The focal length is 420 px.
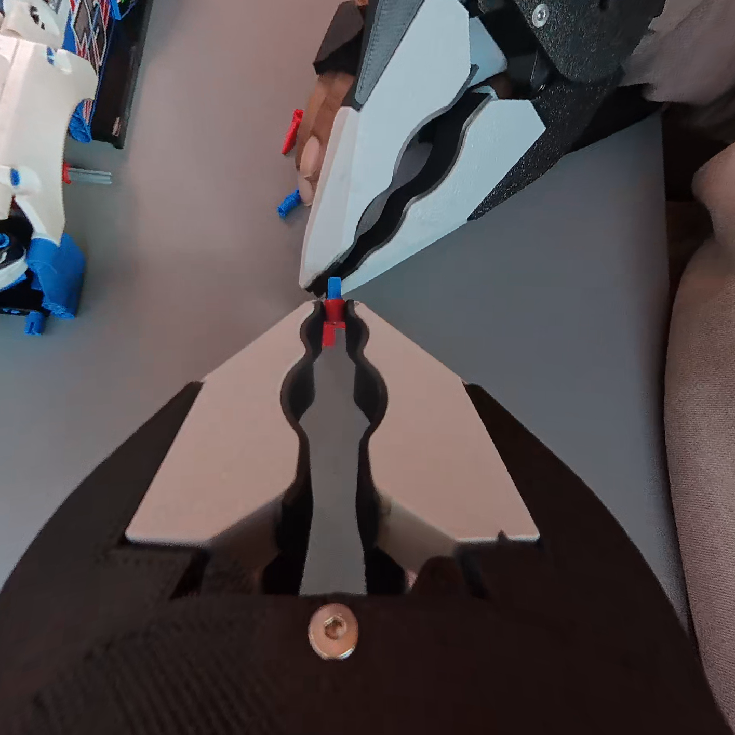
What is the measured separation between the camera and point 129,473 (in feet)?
0.24

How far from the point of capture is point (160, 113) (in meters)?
0.18

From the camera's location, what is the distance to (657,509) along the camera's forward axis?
0.689 ft

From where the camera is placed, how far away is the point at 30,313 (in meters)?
0.14

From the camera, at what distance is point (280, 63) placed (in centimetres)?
20.7

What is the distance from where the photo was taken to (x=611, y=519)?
0.07 meters

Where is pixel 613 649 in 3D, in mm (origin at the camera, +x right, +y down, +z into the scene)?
(30, 35, 57)

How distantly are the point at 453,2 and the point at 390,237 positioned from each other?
0.07m

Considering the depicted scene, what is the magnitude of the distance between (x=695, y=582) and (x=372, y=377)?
18.2 centimetres

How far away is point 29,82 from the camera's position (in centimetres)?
11.7

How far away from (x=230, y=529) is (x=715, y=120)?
0.37 m

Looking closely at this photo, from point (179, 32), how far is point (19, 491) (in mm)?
217

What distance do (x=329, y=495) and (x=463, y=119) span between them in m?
0.14

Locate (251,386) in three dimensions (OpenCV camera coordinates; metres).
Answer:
(-0.027, 0.004, 0.093)

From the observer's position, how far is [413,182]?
15.5cm

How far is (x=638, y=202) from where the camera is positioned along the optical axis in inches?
10.41

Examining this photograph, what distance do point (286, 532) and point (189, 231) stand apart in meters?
0.14

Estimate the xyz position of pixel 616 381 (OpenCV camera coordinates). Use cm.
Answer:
(12.4, 0.6, 22.3)
